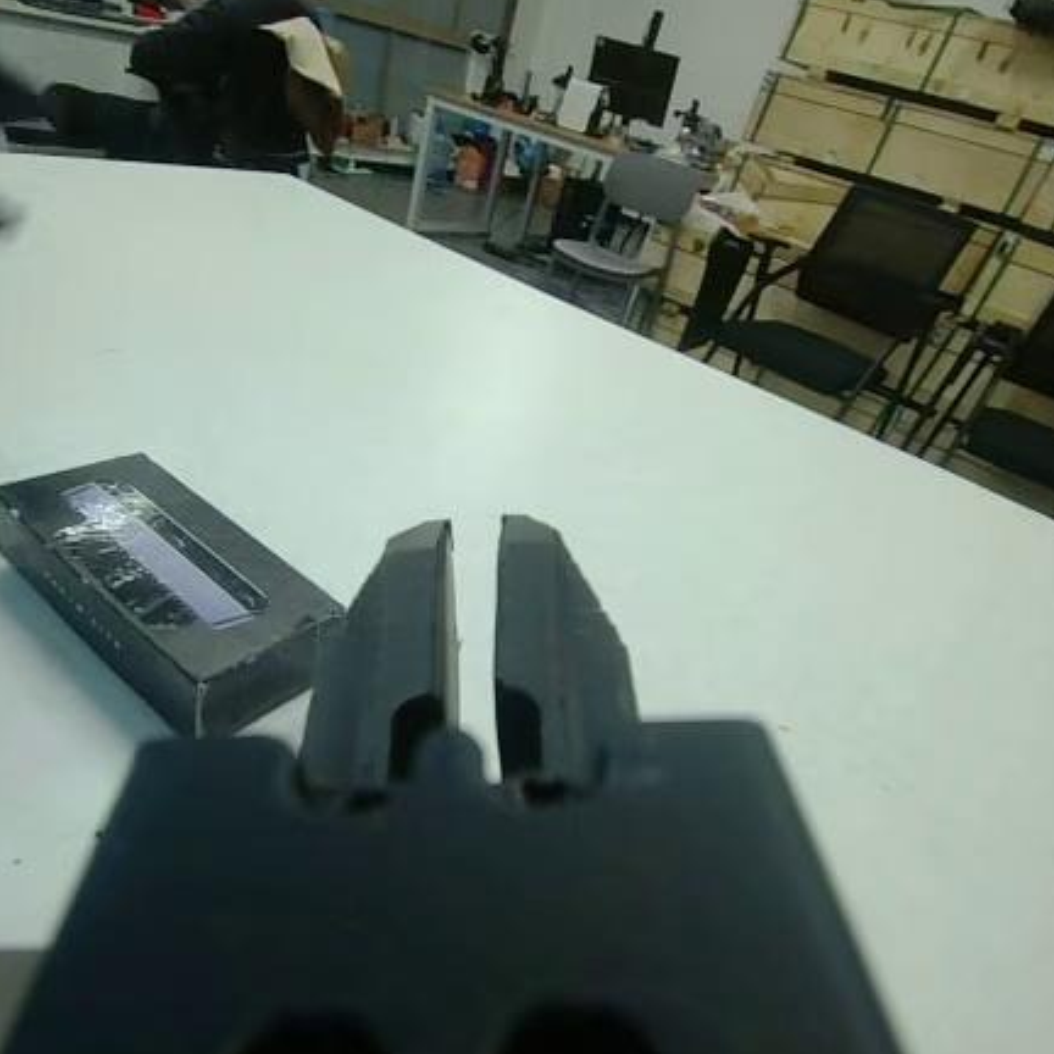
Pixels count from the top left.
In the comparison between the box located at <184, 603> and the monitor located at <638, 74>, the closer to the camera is the box.
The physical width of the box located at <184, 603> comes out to 0.06m.
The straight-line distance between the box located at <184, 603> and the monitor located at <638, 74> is 4.00m.
